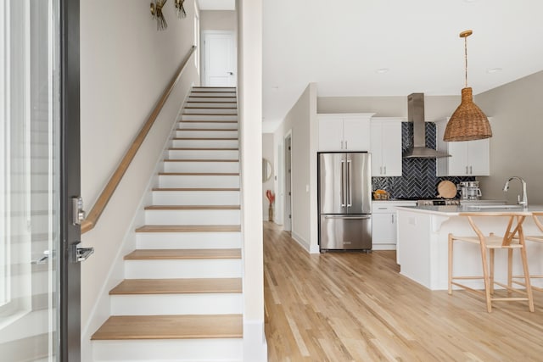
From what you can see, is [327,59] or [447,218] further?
[327,59]

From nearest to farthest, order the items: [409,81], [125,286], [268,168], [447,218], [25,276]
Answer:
[25,276], [125,286], [447,218], [409,81], [268,168]

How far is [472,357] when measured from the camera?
2.15 metres

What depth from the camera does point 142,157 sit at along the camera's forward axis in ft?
9.83

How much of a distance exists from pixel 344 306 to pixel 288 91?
4.17 meters

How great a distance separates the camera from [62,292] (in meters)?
1.06

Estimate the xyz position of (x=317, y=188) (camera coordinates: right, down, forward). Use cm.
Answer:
(79, 13, 573)

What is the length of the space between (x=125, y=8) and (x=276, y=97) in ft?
13.3

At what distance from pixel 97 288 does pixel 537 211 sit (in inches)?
153

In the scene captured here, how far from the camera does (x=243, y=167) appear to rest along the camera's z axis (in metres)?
2.13

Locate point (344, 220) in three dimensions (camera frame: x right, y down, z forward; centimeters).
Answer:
(124, 68, 567)

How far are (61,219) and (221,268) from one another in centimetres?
156

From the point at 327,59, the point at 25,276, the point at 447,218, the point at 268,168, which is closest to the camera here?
the point at 25,276

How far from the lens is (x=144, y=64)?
3166 mm

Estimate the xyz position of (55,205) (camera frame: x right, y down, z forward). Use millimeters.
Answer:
(-680, 78, 1053)

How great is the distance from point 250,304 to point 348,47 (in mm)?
3347

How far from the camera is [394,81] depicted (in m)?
5.48

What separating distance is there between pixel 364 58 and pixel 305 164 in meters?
2.23

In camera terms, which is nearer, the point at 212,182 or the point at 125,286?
the point at 125,286

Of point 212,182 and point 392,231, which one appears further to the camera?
point 392,231

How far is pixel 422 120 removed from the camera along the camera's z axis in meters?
5.99

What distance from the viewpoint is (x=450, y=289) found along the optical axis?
11.5 feet

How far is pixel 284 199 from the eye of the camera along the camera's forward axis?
8562 millimetres
